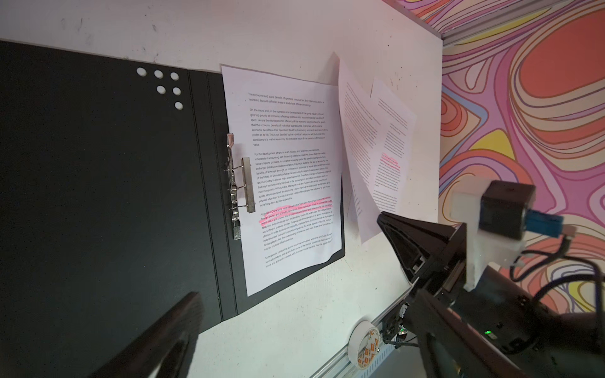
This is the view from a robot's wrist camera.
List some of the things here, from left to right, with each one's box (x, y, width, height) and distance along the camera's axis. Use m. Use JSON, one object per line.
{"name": "black folder", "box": [0, 42, 344, 335], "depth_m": 0.215}
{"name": "white tape roll", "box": [348, 321, 32, 49], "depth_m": 0.477}

